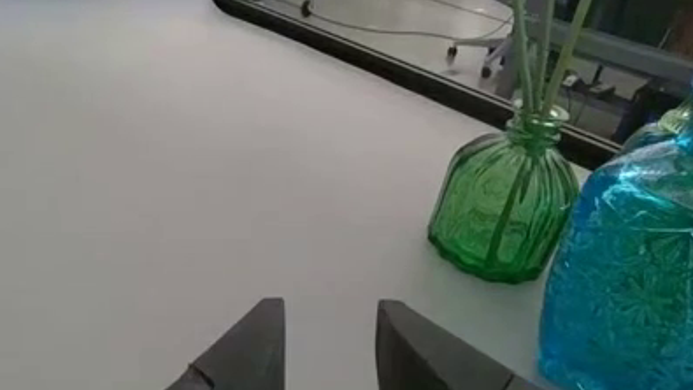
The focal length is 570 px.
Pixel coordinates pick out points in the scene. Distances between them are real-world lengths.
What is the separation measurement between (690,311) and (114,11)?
0.541 meters

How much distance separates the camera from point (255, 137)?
373 mm

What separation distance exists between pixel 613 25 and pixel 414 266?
2.925 metres

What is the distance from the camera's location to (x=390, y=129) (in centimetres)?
43.4

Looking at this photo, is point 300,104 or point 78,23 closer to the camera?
point 300,104

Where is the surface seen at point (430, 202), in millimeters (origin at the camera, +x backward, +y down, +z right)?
(-347, 5, 49)

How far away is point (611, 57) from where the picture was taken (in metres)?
2.694

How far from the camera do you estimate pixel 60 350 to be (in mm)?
193

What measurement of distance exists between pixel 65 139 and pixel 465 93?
0.322 m

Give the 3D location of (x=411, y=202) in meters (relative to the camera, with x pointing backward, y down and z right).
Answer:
(-0.343, 0.005, 0.037)

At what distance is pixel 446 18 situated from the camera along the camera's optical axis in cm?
440.5

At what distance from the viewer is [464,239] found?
0.288 metres

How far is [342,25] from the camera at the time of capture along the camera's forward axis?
3.874m

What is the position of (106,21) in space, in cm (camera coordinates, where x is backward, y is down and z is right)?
(-51.4, -16.2, -22.6)

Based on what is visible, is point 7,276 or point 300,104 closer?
point 7,276

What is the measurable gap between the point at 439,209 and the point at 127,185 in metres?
0.167

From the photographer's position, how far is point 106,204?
27.4cm

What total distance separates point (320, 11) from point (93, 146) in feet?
12.982

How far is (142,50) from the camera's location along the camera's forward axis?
1.545 ft

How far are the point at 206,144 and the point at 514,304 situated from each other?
0.202 metres

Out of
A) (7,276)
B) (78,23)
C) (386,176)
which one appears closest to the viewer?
(7,276)

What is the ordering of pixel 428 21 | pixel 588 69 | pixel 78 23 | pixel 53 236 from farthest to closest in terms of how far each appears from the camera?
1. pixel 428 21
2. pixel 588 69
3. pixel 78 23
4. pixel 53 236

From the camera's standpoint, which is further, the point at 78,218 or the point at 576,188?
the point at 576,188
